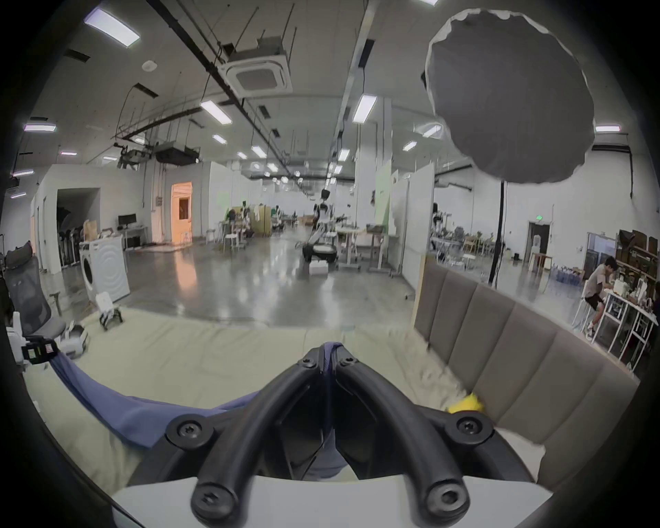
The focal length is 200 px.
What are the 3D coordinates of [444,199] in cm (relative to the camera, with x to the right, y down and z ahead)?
(557.5, -318.4, 814.7)

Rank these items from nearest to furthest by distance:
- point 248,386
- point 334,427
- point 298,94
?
point 334,427 < point 248,386 < point 298,94

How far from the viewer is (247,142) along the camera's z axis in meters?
6.200

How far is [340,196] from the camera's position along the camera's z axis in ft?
22.875

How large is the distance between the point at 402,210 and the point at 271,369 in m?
3.327

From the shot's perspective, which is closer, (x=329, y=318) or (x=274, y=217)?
(x=329, y=318)

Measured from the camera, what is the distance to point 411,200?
2838 millimetres

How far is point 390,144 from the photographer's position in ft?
16.766

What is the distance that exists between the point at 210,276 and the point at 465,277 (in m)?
3.455

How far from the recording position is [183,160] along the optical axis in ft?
16.476

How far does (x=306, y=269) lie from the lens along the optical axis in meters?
3.587

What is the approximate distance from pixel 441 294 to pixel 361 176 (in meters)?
5.477

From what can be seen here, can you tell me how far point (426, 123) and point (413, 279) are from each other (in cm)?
641.0

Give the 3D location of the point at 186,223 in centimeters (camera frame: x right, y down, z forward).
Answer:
(-529.1, -152.4, 586.5)

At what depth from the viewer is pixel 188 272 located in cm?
301.7

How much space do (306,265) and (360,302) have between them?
1810mm

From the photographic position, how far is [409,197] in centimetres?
287.6

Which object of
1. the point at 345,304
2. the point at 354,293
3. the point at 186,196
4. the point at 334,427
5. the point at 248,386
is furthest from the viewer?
the point at 186,196

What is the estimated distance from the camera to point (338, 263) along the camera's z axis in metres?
3.816

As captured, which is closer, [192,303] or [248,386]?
[248,386]

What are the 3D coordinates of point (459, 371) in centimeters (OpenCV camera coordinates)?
(44.6, 36.8, 51.4)

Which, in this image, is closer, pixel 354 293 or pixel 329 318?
pixel 329 318

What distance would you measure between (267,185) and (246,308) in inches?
237.22
